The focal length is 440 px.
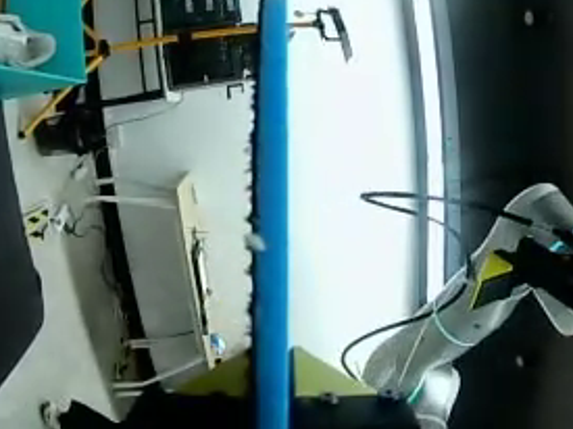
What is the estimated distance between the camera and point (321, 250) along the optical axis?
340.6cm

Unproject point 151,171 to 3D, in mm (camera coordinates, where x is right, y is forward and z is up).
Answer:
(-1003, 3137, 312)

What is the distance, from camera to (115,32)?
2.788 metres

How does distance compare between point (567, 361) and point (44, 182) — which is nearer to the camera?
point (44, 182)

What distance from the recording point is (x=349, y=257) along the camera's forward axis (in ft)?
11.313

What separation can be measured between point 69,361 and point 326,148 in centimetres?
228.5

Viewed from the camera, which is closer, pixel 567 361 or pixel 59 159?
pixel 59 159

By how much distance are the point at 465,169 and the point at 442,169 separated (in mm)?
252

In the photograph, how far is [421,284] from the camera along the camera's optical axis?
3606 millimetres

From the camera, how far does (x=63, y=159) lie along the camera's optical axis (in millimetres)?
2511

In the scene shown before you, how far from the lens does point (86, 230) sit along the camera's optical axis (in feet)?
9.182

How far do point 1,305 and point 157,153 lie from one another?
8.782 feet

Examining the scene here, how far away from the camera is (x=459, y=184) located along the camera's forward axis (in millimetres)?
3080

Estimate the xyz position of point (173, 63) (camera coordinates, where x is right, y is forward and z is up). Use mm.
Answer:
(-695, 2537, 931)

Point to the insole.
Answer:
[271, 228]

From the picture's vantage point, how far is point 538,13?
2.604m

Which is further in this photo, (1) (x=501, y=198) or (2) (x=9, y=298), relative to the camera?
(1) (x=501, y=198)

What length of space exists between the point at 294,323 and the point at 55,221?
205.6cm
